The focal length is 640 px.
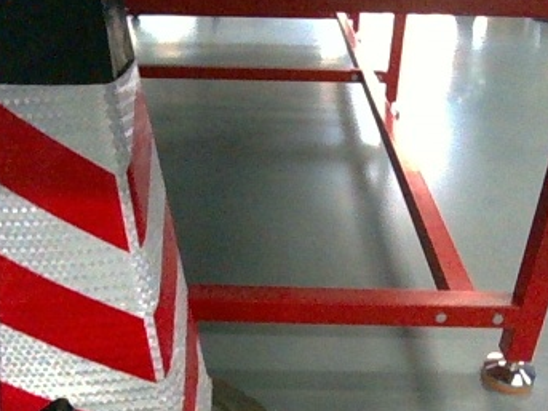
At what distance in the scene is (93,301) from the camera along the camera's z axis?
0.547 metres

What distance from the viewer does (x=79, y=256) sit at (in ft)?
1.754

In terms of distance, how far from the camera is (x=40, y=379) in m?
0.568

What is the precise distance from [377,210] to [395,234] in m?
0.128

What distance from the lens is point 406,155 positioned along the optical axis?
1.356 metres

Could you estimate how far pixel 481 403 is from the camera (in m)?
0.897

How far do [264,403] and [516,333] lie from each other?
373 millimetres

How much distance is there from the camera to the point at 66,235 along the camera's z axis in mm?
529

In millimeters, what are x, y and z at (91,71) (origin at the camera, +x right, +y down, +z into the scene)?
(-137, -101, 497)

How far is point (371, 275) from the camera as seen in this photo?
1198mm

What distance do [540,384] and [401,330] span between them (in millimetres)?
231

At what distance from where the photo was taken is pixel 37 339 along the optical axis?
557 mm

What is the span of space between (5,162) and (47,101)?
0.198 ft

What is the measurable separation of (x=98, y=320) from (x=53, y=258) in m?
0.067

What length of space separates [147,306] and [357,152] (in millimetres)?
1346

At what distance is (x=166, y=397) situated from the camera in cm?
58.6

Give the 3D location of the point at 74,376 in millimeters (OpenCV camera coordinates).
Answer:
(-181, 156, 568)

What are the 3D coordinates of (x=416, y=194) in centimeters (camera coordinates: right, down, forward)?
(26.4, -1.9, 119.0)
